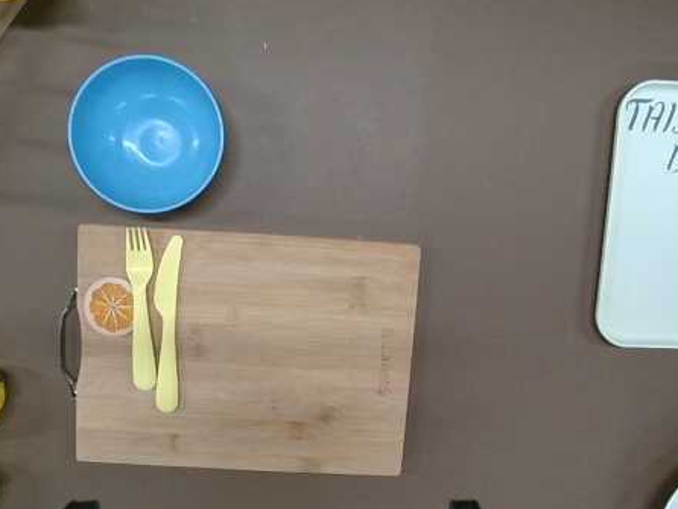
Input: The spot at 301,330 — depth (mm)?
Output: It's roughly 578 millimetres from the lens.
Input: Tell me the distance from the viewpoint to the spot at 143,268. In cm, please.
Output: Approximately 55.6 centimetres.
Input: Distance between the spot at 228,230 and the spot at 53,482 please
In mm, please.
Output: Around 317 millimetres.
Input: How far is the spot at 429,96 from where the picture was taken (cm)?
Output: Roughly 58.8 centimetres from the viewpoint.
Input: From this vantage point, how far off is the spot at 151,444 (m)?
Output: Approximately 0.574 metres.
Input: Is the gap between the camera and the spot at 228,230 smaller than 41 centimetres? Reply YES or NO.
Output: NO
